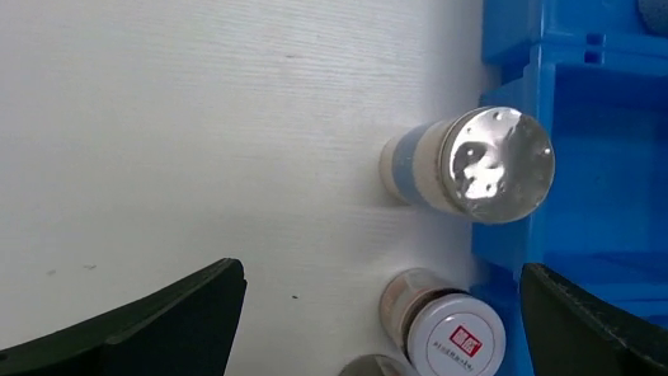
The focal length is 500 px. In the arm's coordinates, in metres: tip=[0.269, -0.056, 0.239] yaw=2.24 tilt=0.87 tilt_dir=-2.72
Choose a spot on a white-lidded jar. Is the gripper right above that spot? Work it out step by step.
White-lidded jar: at (450, 333)
Where the gripper would land: (306, 225)
Error right in the picture ≈ 0.075 m
Error up in the picture ≈ -0.061 m
Picture right, in the arm's axes = (cos(yaw), sin(yaw)) = (cos(2.24), sin(2.24)) = (-0.620, 0.784)
Picture up, in the arm's axes = (-sin(yaw), cos(yaw)) = (-0.784, -0.620)
Move = error right × picture right + error up × picture up = 0.075 × (-0.620, 0.784) + (-0.061) × (-0.784, -0.620) = (0.001, 0.097) m
New position = tip + move = (0.269, -0.056) + (0.001, 0.097) = (0.270, 0.041) m
Distance to move = √(0.001² + 0.097²) = 0.097 m
Lined up (within 0.02 m)? 0.097 ≥ 0.02, so no
